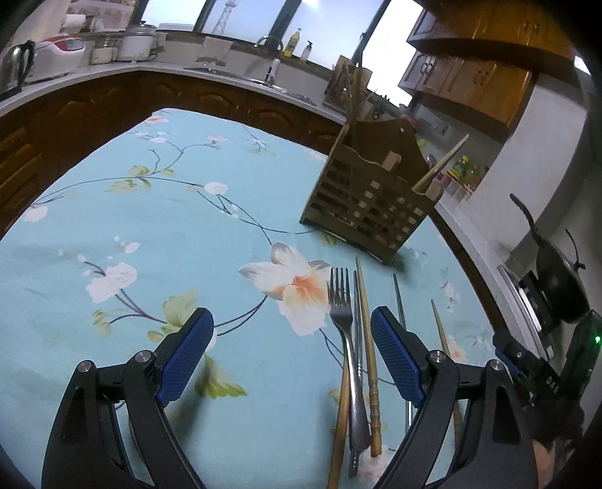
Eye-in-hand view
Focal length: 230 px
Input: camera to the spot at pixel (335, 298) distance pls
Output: Seen from the camera, the spot at pixel (335, 298) lies at a depth of 230 mm.
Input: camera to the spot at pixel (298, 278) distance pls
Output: Seen from the camera, the spot at pixel (298, 278) lies at a depth of 231 mm.
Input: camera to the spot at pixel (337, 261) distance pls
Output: Seen from the camera, the spot at pixel (337, 261) lies at a depth of 275 mm.
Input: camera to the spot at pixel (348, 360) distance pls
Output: Seen from the camera, the spot at pixel (348, 360) lies at a depth of 181 mm.
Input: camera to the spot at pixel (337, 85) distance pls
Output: Seen from the camera, the spot at pixel (337, 85) lies at a depth of 1257 mm.
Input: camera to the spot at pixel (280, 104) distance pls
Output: Seen from the camera, the spot at pixel (280, 104) lies at a depth of 1065 mm.
